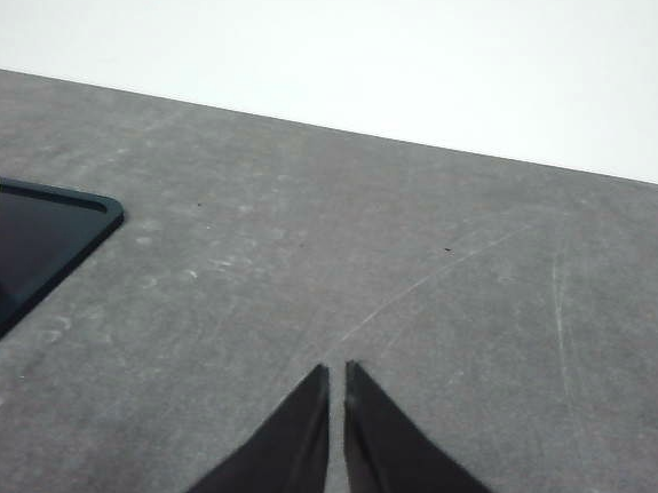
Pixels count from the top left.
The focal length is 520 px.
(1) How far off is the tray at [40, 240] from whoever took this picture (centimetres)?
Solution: 37.9 centimetres
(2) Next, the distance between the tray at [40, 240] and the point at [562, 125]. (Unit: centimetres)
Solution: 61.6 centimetres
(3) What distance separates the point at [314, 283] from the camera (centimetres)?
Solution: 38.7 centimetres
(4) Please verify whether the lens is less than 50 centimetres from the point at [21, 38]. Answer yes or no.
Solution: No
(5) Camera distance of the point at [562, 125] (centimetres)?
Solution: 68.1 centimetres
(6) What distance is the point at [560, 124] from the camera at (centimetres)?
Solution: 68.0 centimetres
